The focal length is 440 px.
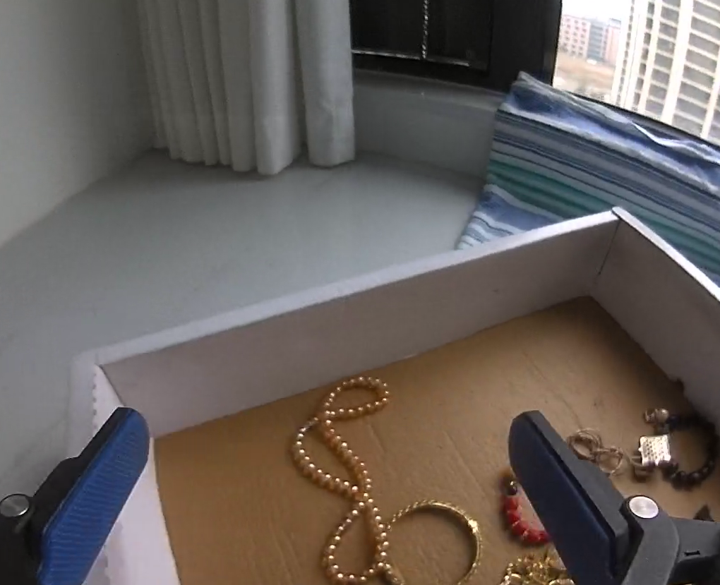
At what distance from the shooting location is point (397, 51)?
26.13 inches

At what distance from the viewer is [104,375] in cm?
22.2

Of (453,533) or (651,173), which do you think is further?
(651,173)

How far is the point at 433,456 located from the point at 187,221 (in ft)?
1.339

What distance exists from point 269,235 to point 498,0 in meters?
0.495

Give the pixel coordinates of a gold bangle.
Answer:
(433, 550)

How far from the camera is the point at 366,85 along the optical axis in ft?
1.994

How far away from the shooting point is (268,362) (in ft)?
0.926

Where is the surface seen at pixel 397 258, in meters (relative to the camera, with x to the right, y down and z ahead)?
(0.040, -0.036, 0.458)

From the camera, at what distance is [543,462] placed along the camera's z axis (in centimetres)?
8.9

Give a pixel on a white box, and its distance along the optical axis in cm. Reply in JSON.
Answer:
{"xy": [344, 306], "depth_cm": 27.9}

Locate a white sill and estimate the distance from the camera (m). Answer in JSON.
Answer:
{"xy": [161, 246], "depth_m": 0.471}

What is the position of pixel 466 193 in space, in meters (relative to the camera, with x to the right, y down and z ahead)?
(0.145, -0.133, 0.570)

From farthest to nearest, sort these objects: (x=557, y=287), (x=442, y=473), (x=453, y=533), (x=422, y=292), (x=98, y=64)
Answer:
(x=98, y=64)
(x=557, y=287)
(x=422, y=292)
(x=442, y=473)
(x=453, y=533)

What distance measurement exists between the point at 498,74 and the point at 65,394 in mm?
703

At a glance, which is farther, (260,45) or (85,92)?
(85,92)

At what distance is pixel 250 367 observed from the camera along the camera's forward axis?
277 mm

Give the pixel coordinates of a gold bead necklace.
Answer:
(341,479)

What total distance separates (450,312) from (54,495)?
0.299 metres

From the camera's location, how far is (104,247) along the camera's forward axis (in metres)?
0.471

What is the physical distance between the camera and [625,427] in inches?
11.31
